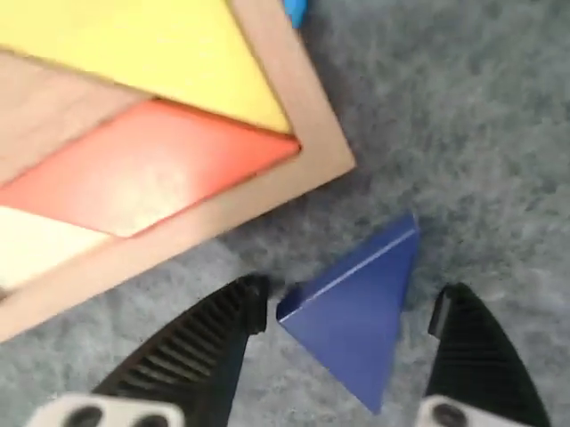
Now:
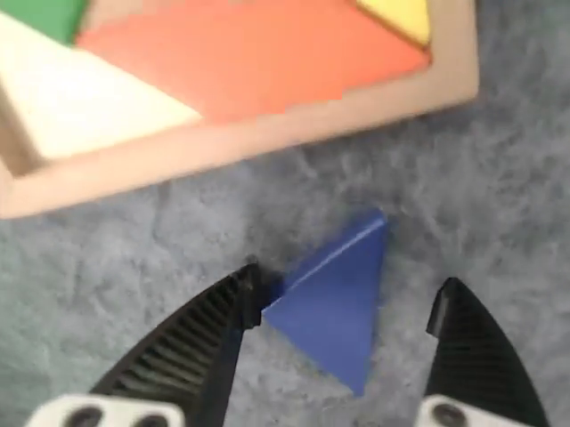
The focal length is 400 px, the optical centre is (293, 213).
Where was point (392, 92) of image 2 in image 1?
[274, 180]
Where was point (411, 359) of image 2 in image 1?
[391, 401]
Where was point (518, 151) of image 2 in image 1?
[428, 197]
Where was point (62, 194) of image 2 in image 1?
[23, 318]
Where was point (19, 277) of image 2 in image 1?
[20, 383]
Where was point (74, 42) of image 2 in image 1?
out of view
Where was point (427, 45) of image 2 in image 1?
[292, 134]
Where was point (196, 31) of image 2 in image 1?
[83, 170]
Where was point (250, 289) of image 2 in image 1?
on the gripper
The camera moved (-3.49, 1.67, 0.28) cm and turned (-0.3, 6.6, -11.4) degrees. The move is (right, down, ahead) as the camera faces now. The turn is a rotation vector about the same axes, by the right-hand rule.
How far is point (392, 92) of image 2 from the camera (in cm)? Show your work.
Same point in image 1: (274, 180)
Lens distortion: small
Without the rotation = (274, 180) rotated by (0.3, -6.6, 11.4) degrees = (235, 170)
Disparity in x = 235 - 392 = -157 px
Pixels from centre = 235 - 293 = -58 px
Depth = (focal length · move right - pixels from centre · move ahead) / disparity = (400 · (-3.49) - (-58) · 0.28) / (-157) = (-1396 - (-16.24)) / (-157) = -1379.76 / (-157) = 8.8 cm
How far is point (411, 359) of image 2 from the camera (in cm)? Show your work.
Same point in image 1: (391, 401)
Lens distortion: small
Without the rotation = (391, 401) rotated by (0.3, -6.6, 11.4) degrees = (306, 406)
Disparity in x = 306 - 411 = -105 px
Pixels from centre = 306 - 293 = 13 px
Depth = (focal length · move right - pixels from centre · move ahead) / disparity = (400 · (-3.49) - 13 · 0.28) / (-105) = (-1396 - 3.64) / (-105) = -1399.64 / (-105) = 13.3 cm
